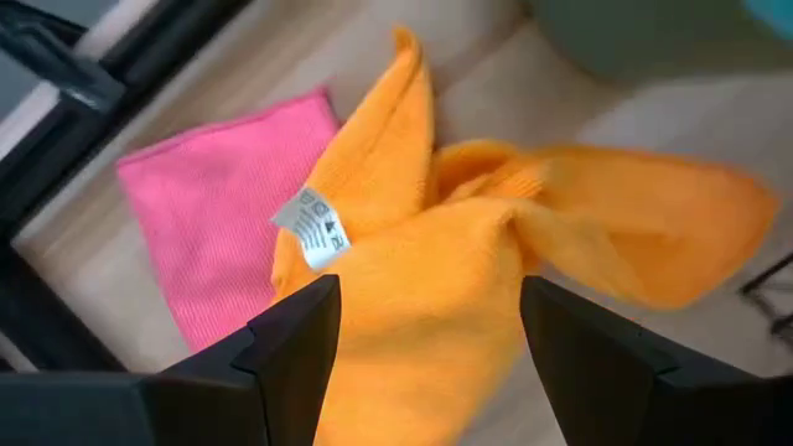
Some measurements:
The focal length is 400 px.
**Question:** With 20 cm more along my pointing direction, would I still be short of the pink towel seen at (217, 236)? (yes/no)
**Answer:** no

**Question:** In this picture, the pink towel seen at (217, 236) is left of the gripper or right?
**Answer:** left

